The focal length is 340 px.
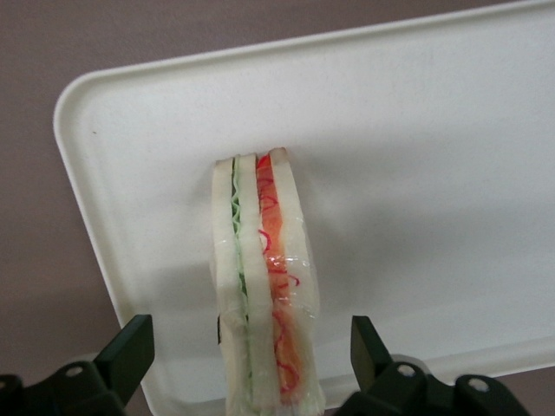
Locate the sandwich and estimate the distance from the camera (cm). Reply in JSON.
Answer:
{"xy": [260, 295], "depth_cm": 15.6}

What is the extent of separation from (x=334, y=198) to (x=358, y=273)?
60 millimetres

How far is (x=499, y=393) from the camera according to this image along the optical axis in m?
0.09

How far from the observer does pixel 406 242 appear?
0.777 feet

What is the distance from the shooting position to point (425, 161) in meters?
0.22

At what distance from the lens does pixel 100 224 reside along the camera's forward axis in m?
0.22

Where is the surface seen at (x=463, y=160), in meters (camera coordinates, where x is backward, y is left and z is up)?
(-0.223, -0.122, 0.034)

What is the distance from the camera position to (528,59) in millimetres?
207

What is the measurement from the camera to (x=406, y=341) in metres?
0.26

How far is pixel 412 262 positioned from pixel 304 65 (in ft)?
0.50

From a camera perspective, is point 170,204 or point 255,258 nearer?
point 255,258

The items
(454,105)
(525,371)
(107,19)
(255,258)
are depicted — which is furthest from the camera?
(525,371)

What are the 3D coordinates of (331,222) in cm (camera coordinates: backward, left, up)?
(-22.9, -3.5, -0.7)

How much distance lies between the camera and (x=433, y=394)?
9.9cm

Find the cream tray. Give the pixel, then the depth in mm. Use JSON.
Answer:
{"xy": [416, 156], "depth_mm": 220}

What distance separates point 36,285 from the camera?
0.769 feet

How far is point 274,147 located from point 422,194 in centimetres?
10.5

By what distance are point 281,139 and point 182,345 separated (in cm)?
16.7

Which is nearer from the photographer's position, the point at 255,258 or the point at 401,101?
the point at 255,258
